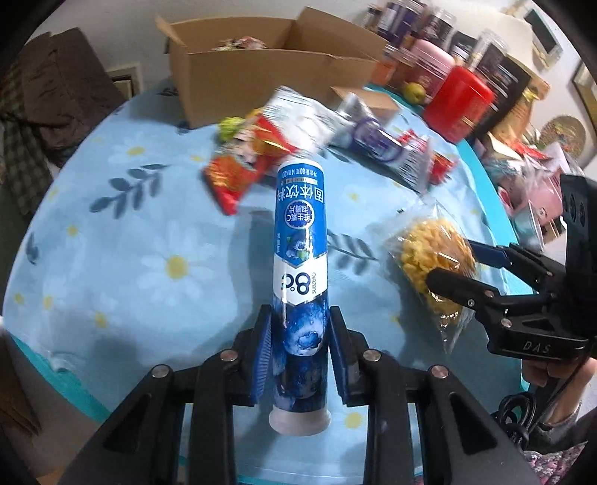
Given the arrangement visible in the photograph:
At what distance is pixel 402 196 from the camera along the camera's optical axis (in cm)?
21.4

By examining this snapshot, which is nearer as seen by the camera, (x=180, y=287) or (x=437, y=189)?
(x=180, y=287)

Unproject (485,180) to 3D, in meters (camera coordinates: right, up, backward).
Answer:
(0.347, 0.132, -0.302)

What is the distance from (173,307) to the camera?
4.74 inches

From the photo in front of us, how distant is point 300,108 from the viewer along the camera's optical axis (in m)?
0.162

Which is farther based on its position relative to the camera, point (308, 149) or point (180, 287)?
point (308, 149)

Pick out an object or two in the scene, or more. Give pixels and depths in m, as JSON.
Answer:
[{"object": "blue tablet tube", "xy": [301, 269], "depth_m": 0.106}, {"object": "blue floral tablecloth", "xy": [130, 261], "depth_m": 0.122}]

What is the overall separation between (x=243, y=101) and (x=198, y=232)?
148mm

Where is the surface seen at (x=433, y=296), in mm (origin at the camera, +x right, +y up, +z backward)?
(99, -32, -142)

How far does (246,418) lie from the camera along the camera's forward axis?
10.4 centimetres

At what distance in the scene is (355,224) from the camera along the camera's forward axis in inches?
7.16

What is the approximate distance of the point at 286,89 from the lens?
18.8 centimetres

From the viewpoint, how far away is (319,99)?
236 mm

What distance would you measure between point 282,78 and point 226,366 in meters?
0.243

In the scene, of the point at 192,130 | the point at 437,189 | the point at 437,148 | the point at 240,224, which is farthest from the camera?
the point at 437,148

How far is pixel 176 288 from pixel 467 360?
9.67 inches

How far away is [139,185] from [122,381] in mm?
140

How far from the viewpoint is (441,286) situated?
0.423 feet
